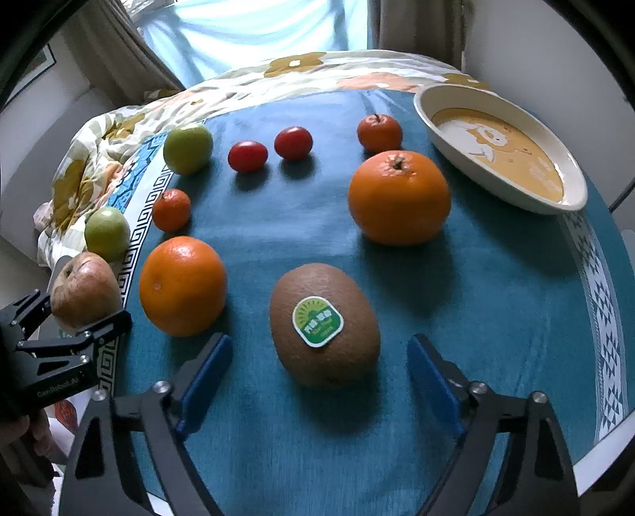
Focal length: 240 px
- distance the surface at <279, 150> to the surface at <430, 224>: 13.8 cm
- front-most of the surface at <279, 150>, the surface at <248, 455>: the surface at <248, 455>
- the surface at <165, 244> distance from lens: 11.9 cm
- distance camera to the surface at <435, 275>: 13.5 cm
